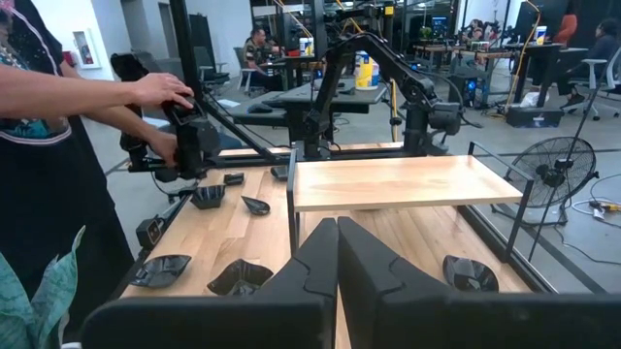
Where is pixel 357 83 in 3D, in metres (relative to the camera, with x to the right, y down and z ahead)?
(0.227, -0.436, 1.486)

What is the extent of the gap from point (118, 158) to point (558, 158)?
12.967ft

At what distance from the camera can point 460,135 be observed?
360.1 centimetres

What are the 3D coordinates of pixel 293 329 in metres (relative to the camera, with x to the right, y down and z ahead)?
(-0.002, 0.017, 0.036)

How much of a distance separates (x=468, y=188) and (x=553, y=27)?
441.8 centimetres

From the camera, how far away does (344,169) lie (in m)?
0.657

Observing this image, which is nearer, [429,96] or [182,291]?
[182,291]

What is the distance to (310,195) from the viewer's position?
1.839 feet

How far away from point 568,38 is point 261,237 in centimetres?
462.7

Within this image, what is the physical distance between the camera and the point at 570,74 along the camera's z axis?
3746 millimetres

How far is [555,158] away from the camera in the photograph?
199.1cm

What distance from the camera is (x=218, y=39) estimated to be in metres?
5.272

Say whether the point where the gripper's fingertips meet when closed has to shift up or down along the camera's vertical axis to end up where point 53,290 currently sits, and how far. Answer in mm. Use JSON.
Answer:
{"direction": "down", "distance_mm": 104}

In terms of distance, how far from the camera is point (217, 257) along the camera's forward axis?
0.644 meters

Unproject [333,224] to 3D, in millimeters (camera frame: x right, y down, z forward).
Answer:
(7, 15, 97)

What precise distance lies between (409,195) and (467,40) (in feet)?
17.544

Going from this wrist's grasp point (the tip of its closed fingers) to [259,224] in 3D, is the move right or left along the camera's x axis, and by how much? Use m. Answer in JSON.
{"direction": "left", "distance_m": 0.128}

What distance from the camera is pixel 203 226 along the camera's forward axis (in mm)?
752

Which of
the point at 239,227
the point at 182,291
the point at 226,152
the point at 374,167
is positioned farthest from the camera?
the point at 226,152

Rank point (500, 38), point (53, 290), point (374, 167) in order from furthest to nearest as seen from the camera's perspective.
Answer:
point (500, 38)
point (374, 167)
point (53, 290)

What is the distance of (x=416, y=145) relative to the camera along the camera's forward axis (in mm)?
824

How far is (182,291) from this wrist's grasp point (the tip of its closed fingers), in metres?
0.546

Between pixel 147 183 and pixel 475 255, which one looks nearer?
pixel 475 255

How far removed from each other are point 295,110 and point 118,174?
2.578 meters

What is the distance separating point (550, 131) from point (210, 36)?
5034 millimetres

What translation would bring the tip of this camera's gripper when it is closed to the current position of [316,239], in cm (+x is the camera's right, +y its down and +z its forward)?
(-0.9, -0.1, -2.4)

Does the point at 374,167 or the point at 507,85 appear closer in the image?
the point at 374,167
